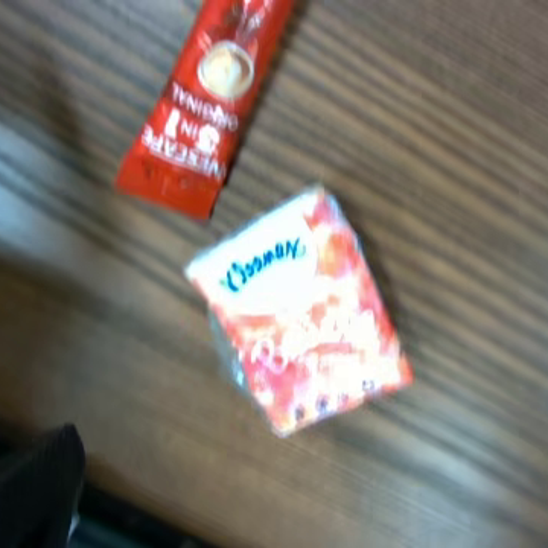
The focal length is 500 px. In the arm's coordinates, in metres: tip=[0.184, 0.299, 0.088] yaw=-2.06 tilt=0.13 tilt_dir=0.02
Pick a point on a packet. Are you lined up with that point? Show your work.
Packet: at (282, 279)
Going straight down, the gripper lands at: (334, 310)
Gap right in the image ≈ -0.016 m
Gap up in the image ≈ 0.012 m
Image right, in the arm's axes = (cos(yaw), sin(yaw)) = (cos(-2.06), sin(-2.06)) = (-0.470, -0.883)
Image up, in the arm's axes = (-sin(yaw), cos(yaw)) = (0.883, -0.470)
Move = gap right × image right + gap up × image up = -0.016 × (-0.470, -0.883) + 0.012 × (0.883, -0.470) = (0.018, 0.008) m
Goal = tip + move = (0.184, 0.299) + (0.018, 0.008) = (0.202, 0.307) m
Distance to move = √(0.018² + 0.008²) = 0.01970 m
Lined up (within 0.02 m)? 0.01970 < 0.02, so yes
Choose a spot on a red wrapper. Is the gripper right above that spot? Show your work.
Red wrapper: at (174, 174)
Going straight down, the gripper lands at: (334, 310)
Gap right in the image ≈ -0.057 m
Gap up in the image ≈ 0.042 m
Image right, in the arm's axes = (cos(yaw), sin(yaw)) = (cos(-2.06), sin(-2.06)) = (-0.470, -0.883)
Image up, in the arm's axes = (-sin(yaw), cos(yaw)) = (0.883, -0.470)
Move = gap right × image right + gap up × image up = -0.057 × (-0.470, -0.883) + 0.042 × (0.883, -0.470) = (0.064, 0.031) m
Goal = tip + move = (0.184, 0.299) + (0.064, 0.031) = (0.248, 0.330) m
Distance to move = √(0.064² + 0.031²) = 0.071 m
Lined up (within 0.02 m)? 0.071 ≥ 0.02, so no
